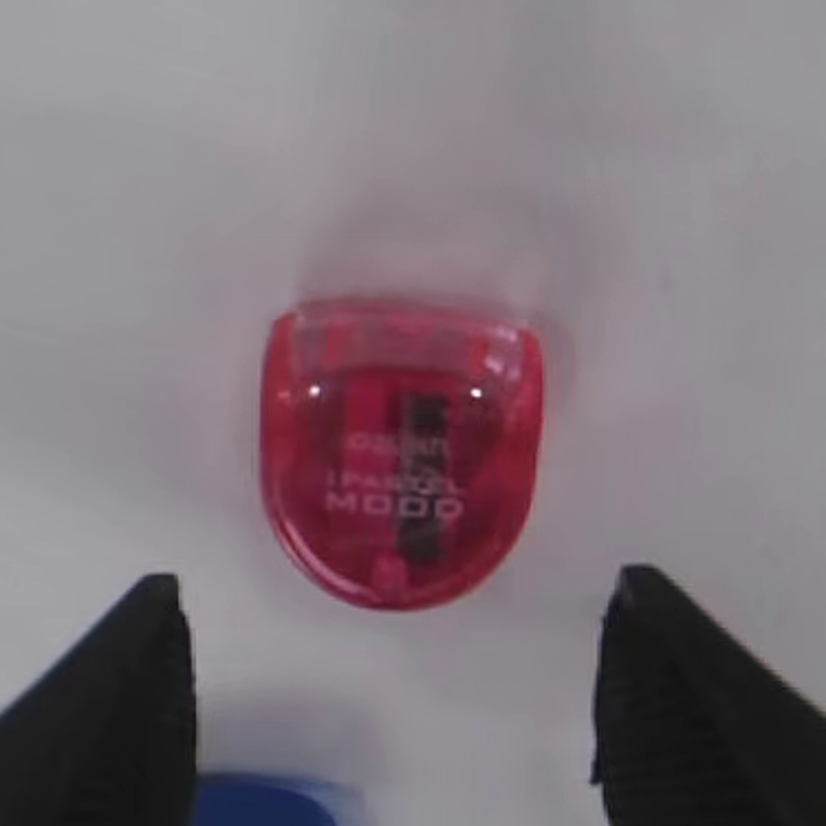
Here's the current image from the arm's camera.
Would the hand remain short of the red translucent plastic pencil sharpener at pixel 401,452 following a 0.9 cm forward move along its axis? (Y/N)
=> Y
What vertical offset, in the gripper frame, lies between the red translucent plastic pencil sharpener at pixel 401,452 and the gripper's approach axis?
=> 0.8 cm up
